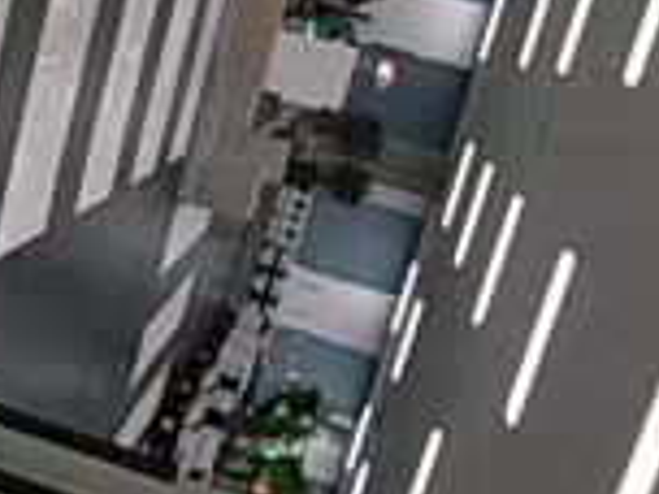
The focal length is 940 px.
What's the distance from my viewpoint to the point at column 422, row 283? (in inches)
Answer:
533.2 inches
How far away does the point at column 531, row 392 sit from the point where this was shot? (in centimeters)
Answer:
655.1 centimeters
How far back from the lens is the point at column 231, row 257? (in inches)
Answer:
479.7 inches
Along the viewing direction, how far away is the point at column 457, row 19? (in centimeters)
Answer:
1501.5 centimeters
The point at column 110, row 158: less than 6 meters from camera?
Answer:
Yes
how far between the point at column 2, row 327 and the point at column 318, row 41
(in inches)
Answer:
226.0 inches
